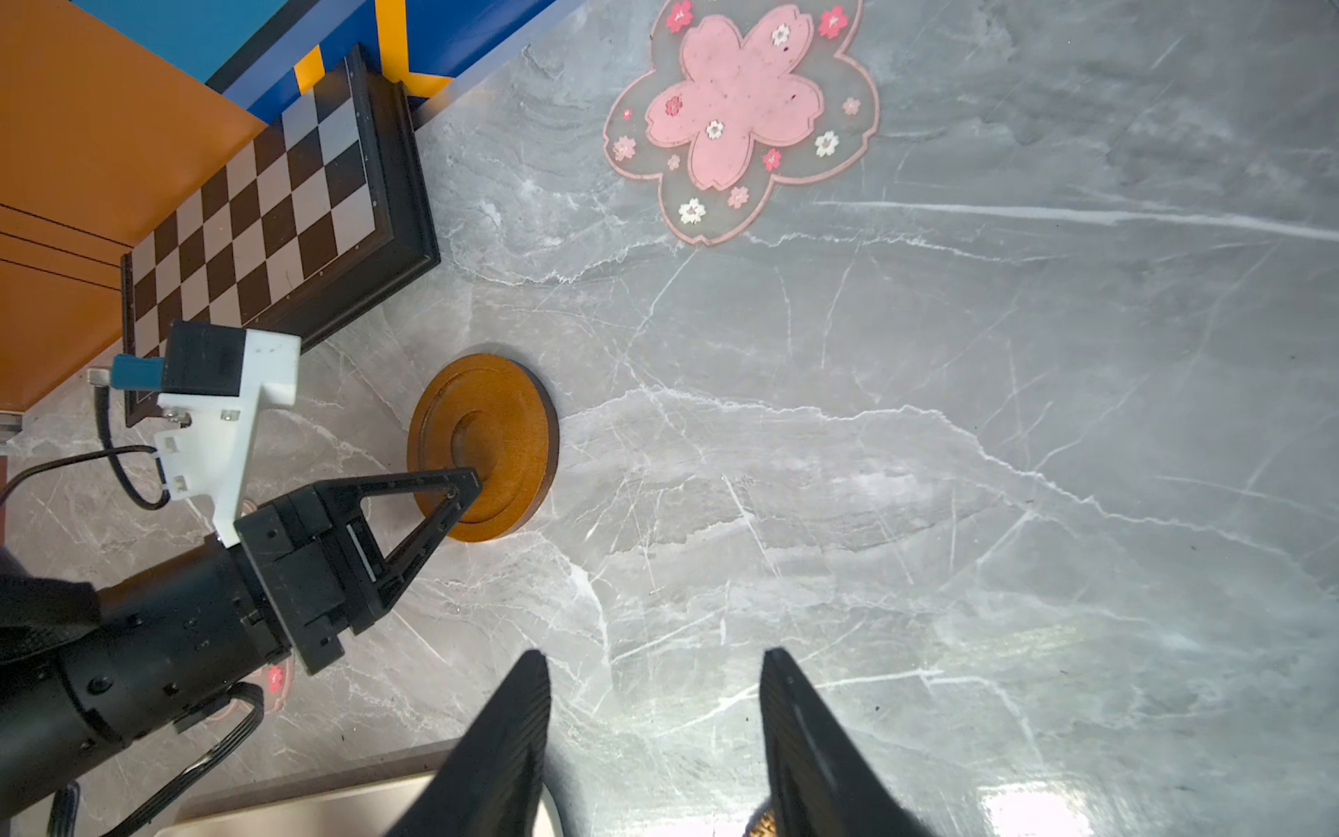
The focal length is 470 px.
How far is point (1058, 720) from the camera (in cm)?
18.2
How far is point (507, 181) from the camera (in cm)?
31.8
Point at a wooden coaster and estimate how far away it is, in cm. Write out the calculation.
Position in the image: (485, 420)
Endpoints: (441, 372), (530, 517)
Apparent size = √((530 - 441)² + (517 - 372)²) = 170 px
Physical size ≈ 10.9 cm
Depth = focal length · physical size / apparent size = 470 · 10.9 / 170 = 30.1 cm
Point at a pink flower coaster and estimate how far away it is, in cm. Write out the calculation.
Position in the image: (755, 109)
Endpoints: (607, 122), (877, 122)
Apparent size = 877 - 607 = 270 px
Physical size ≈ 15.5 cm
Depth = focal length · physical size / apparent size = 470 · 15.5 / 270 = 27.0 cm
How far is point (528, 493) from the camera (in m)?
0.27
